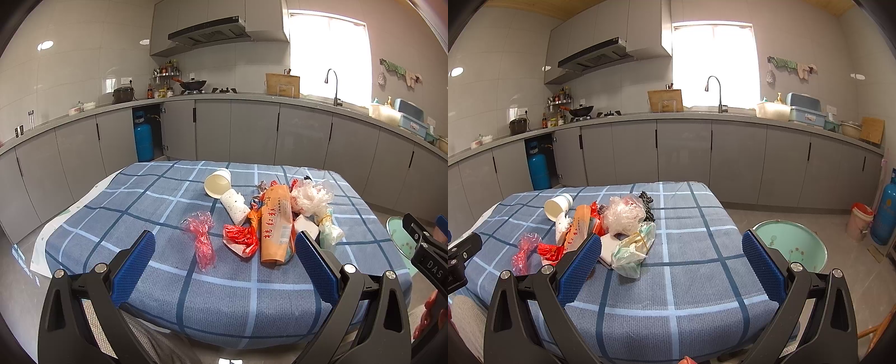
Give me the depth of the spot at pixel x=369, y=219. Give it in m. A rough figure will do. Answer: 0.35
Tell me the distance from the viewpoint to the orange snack bag near x=275, y=221. Give it in m. A rough figure will do. Answer: 0.31
Would you say the spot at pixel x=106, y=72 is behind the paper cup near x=217, y=183, depth-wise, from the camera's view? Answer: yes
Does the spot at pixel x=294, y=257 sit beyond the 0.2 m mark from the camera? Answer: yes
Which is farther out, the red cellophane wrapper near x=202, y=238 or the spot at pixel x=368, y=180? Answer: spot at pixel x=368, y=180
Depth reading at the spot at pixel x=337, y=229 (m)? A rough figure will do. Answer: 0.26
